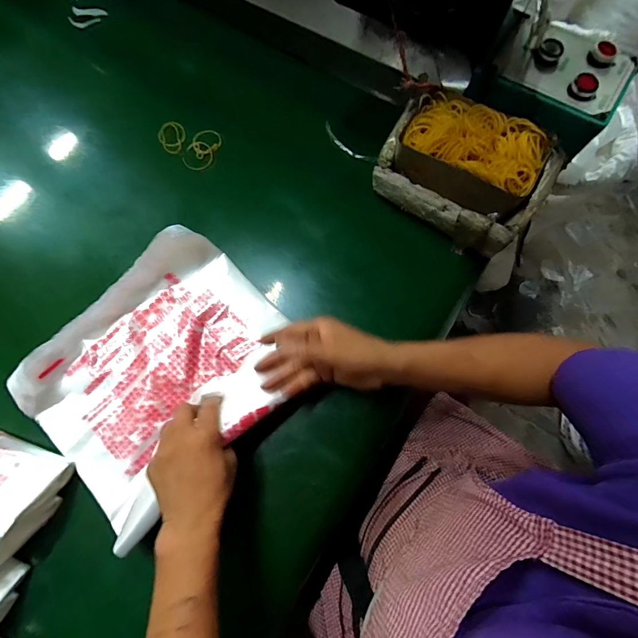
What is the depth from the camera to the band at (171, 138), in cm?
50.8
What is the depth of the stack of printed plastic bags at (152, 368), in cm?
38.8
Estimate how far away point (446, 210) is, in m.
0.40
